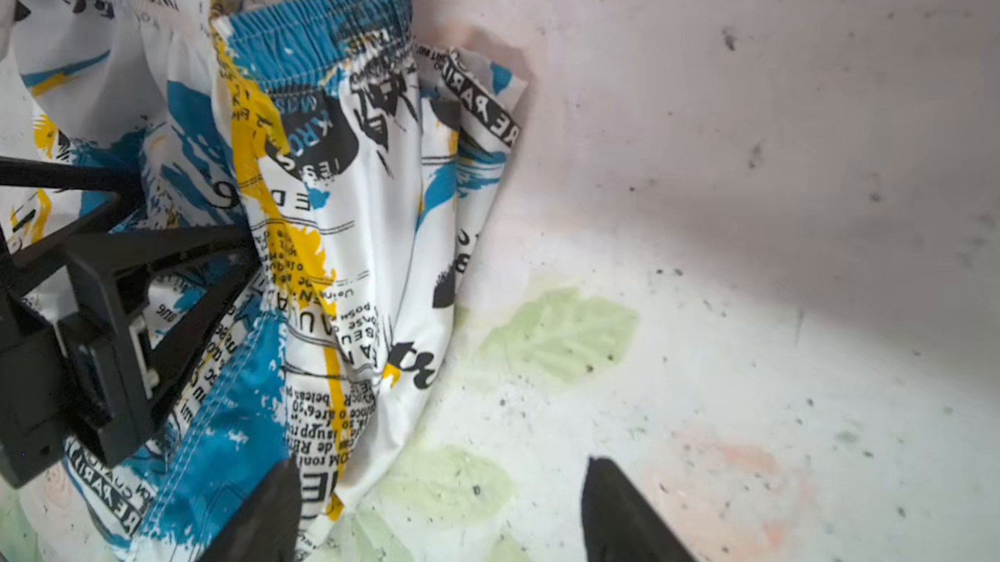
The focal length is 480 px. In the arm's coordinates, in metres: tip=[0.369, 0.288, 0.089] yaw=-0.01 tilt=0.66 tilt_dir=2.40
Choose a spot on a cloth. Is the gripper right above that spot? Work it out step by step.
Cloth: at (219, 56)
Spot straight below the gripper: (549, 365)
Offset right in the picture ≈ -0.085 m
Offset up in the picture ≈ 0.092 m
Picture right, in the arm's axes = (cos(yaw), sin(yaw)) = (cos(-0.01), sin(-0.01)) = (1.000, -0.010)
Picture up, in the arm's axes = (-sin(yaw), cos(yaw)) = (0.010, 1.000)
Move = offset right × picture right + offset up × picture up = -0.085 × (1.000, -0.010) + 0.092 × (0.010, 1.000) = (-0.084, 0.093) m
New position = tip + move = (0.369, 0.288) + (-0.084, 0.093) = (0.285, 0.381) m
Distance to move = √((-0.084)² + 0.093²) = 0.125 m
Lined up (within 0.02 m)? 0.125 ≥ 0.02, so no
